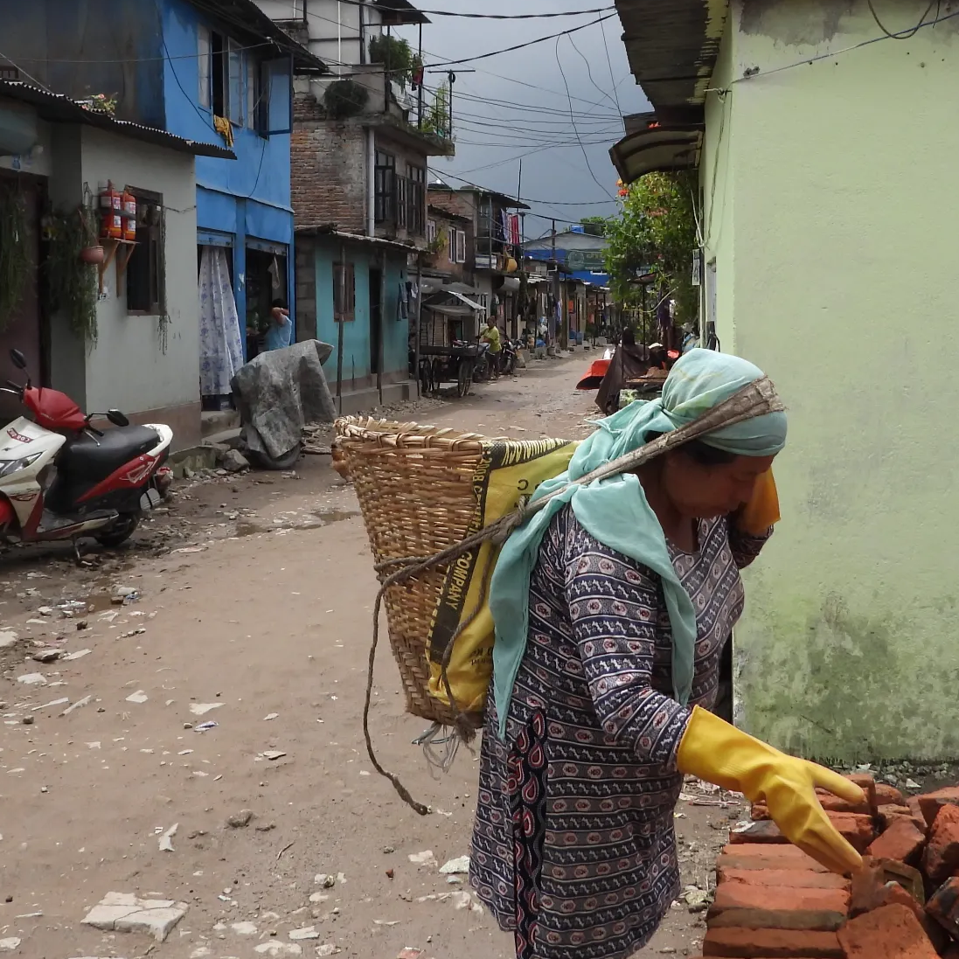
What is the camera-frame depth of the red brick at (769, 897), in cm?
288.5
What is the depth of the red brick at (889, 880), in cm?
279.5
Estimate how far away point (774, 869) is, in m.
3.05
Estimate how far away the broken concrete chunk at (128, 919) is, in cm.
434.0
